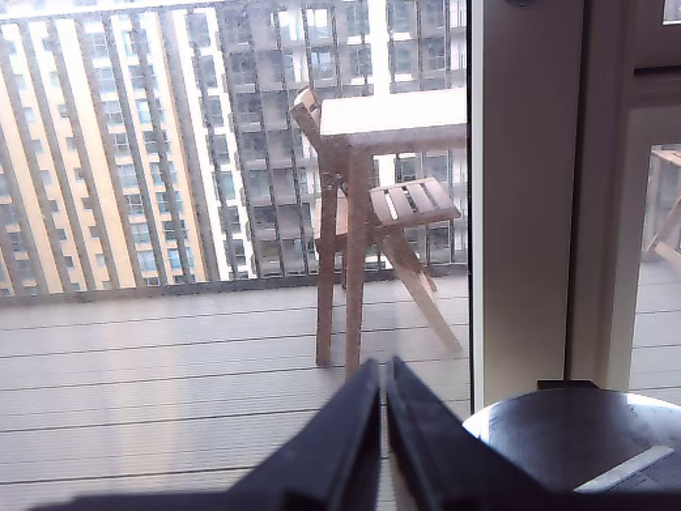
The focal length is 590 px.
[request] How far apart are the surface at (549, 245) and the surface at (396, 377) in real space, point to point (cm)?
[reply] About 59.2 cm.
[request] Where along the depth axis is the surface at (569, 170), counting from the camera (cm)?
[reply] About 63.1 cm.
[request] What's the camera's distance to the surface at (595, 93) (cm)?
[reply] About 60.2 cm.
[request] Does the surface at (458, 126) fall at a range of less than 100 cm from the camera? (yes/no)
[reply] Yes.
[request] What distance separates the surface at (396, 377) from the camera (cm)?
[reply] About 11.7 cm.
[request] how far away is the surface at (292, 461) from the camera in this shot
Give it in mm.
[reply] About 88 mm.
